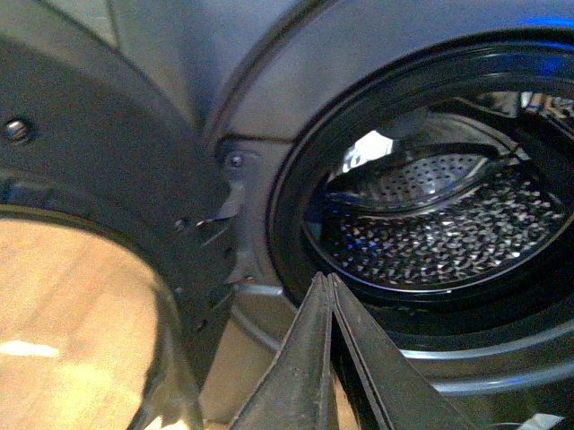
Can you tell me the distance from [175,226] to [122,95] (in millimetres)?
97

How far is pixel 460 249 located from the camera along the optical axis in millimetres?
657

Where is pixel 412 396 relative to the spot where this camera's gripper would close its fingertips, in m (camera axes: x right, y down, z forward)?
(0.011, 0.012, -0.041)

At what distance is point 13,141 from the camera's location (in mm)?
159

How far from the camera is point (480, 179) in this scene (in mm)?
783

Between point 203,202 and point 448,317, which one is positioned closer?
point 203,202

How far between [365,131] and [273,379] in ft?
0.84

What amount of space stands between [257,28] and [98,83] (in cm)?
11.8

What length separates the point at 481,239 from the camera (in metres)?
0.66

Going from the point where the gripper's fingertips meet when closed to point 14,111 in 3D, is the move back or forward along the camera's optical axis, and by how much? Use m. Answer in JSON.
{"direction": "forward", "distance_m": 0.056}

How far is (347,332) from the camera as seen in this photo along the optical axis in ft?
0.25

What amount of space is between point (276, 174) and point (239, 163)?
34 mm

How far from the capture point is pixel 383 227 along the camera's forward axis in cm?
76.9

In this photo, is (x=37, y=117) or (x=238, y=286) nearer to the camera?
(x=37, y=117)

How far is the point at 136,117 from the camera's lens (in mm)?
208

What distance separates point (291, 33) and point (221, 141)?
105mm

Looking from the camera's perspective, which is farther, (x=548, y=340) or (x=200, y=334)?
(x=548, y=340)

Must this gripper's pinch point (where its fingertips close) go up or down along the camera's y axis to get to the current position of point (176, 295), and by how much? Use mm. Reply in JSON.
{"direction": "down", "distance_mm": 39}

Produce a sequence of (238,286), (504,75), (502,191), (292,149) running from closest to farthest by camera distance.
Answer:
(504,75)
(292,149)
(238,286)
(502,191)

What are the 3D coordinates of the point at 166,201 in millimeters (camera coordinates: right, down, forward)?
(-83, -13, 245)

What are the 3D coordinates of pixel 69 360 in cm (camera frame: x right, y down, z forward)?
(-11.6, 7.5, 18.8)

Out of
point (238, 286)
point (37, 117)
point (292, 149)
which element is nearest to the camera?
point (37, 117)

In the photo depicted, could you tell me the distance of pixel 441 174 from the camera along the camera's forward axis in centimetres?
80.5

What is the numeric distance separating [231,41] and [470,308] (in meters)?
0.45

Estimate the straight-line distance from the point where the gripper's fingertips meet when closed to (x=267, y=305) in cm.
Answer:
33.7

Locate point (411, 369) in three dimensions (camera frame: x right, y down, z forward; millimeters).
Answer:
(24, 28, 67)

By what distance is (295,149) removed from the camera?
0.31m
